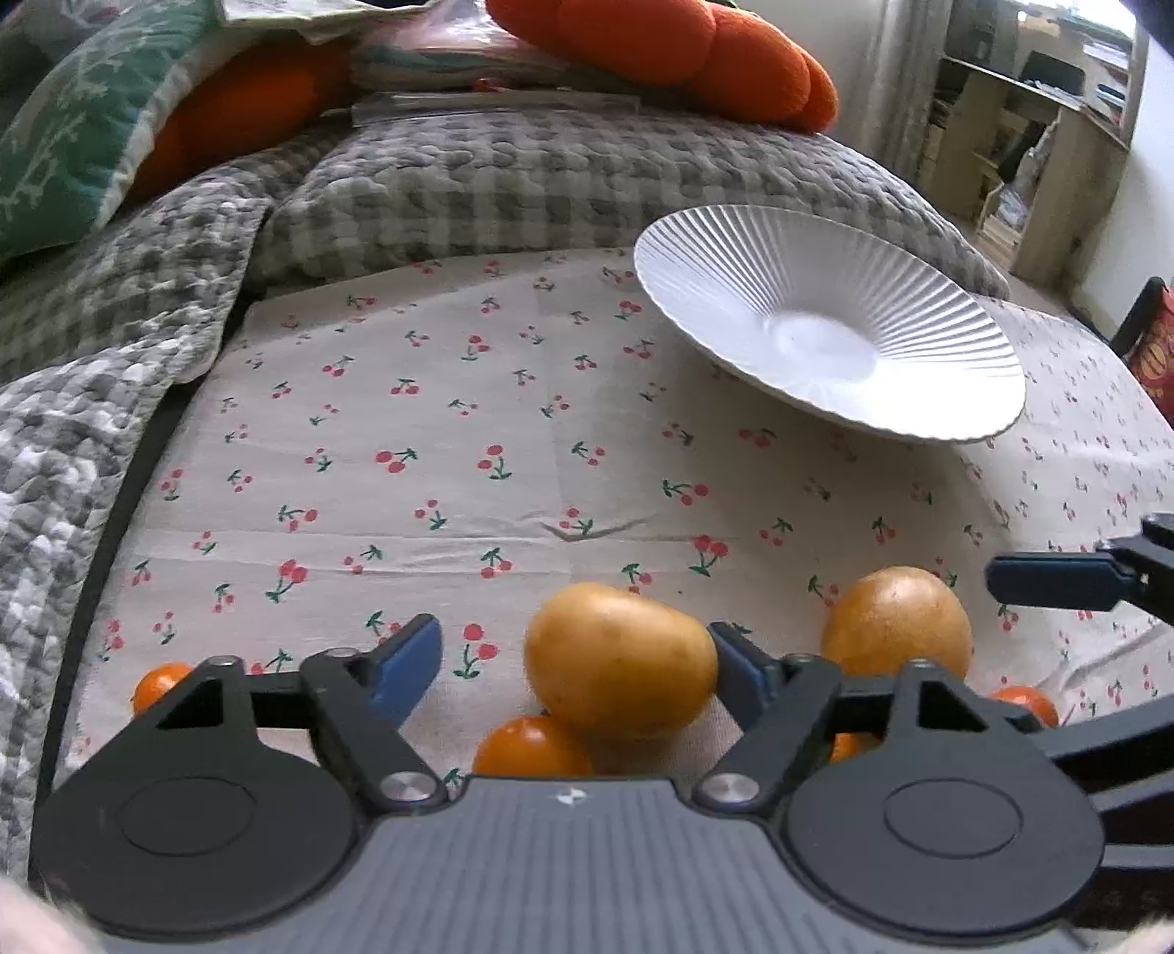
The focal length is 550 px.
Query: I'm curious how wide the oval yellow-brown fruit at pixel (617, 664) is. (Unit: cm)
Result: 4.6
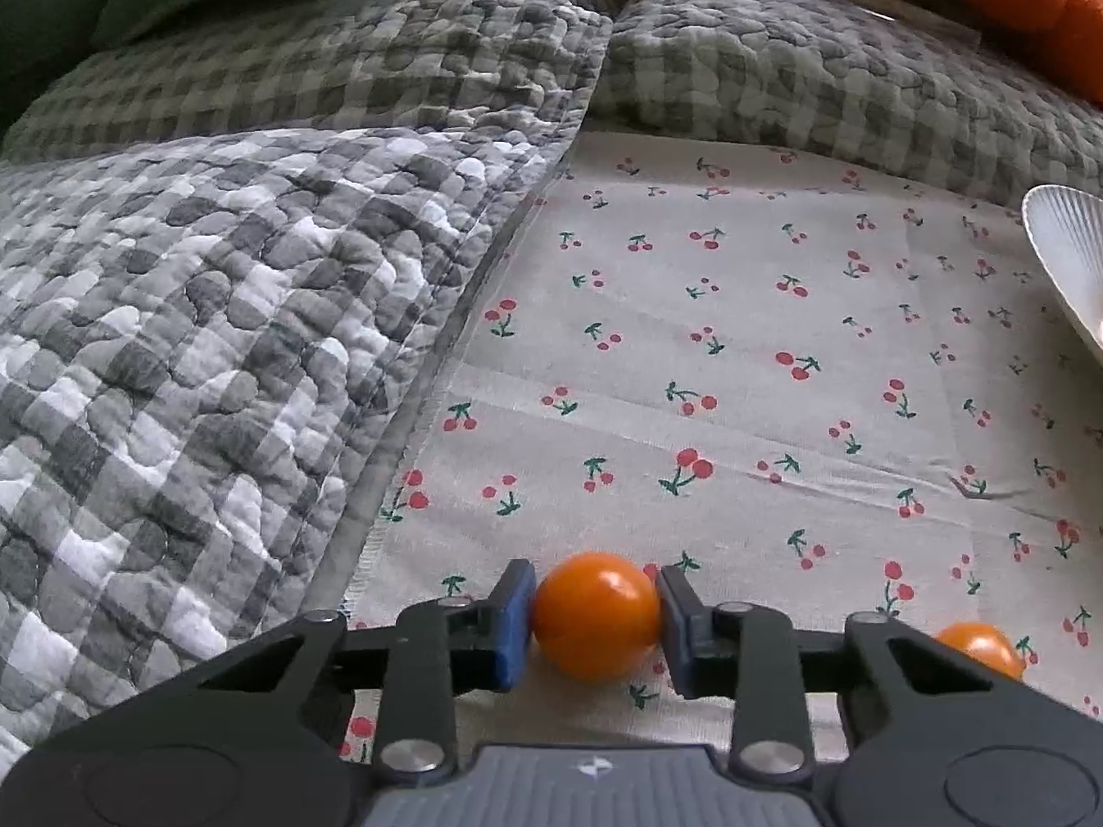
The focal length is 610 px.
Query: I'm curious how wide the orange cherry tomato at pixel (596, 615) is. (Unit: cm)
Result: 2.9
